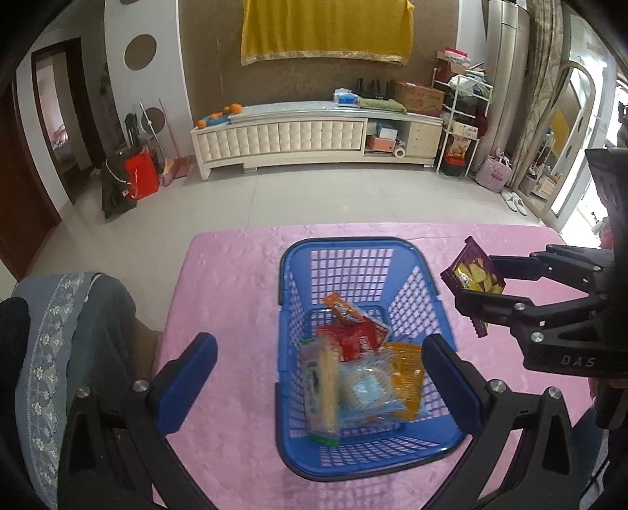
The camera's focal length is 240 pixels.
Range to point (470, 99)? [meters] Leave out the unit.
1.107
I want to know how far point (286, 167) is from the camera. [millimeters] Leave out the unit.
1521
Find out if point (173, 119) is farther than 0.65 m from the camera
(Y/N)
Y
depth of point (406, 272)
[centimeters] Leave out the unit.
30.9
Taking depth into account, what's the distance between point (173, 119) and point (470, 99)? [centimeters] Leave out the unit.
212.3
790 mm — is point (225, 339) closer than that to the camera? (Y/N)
Y
